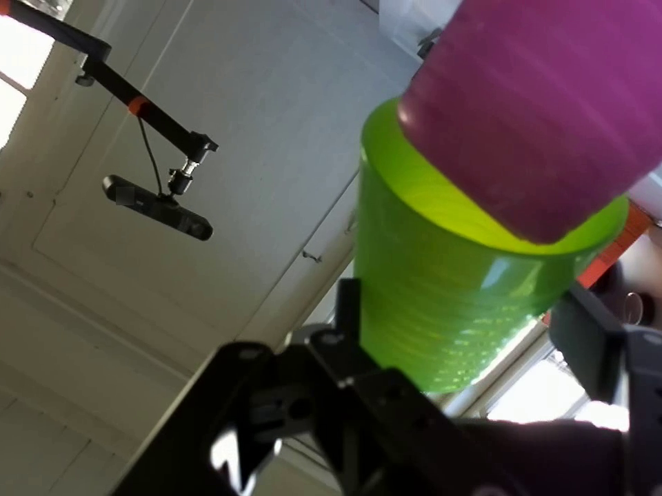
Q: Camera distance of point (30, 417)? Roughly is fine.
A: 5 feet.
Q: Camera distance of point (302, 152)? Roughly is fine.
A: 5 feet.
Q: Camera distance of point (288, 56)? Roughly is fine.
A: 4 feet.
Q: Camera distance of point (47, 373)? Roughly is fine.
A: 5 feet.
